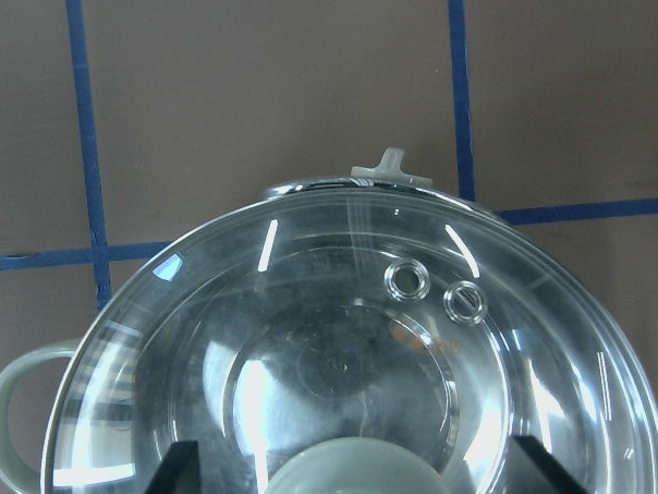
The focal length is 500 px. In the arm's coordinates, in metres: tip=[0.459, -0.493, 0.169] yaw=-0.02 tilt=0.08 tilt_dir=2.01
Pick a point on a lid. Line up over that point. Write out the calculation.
Lid: pixel (390, 315)
Spot straight below the gripper: (349, 435)
Gap right in the picture ~ 0.026 m
Gap up in the picture ~ 0.027 m
Picture right, in the arm's axes = (cos(yaw), sin(yaw)) = (cos(-0.02), sin(-0.02)) = (1.000, -0.020)
Picture up, in the arm's axes = (-sin(yaw), cos(yaw)) = (0.020, 1.000)
Move = gap right * picture right + gap up * picture up = 0.026 * (1.000, -0.020) + 0.027 * (0.020, 1.000) = (0.027, 0.026) m
Target = tip + move = (0.459, -0.493) + (0.027, 0.026) = (0.486, -0.467) m
Distance to move = sqrt(0.027**2 + 0.026**2) = 0.037 m
Lined up to begin with (within 0.02 m)? 0.037 >= 0.02, so no
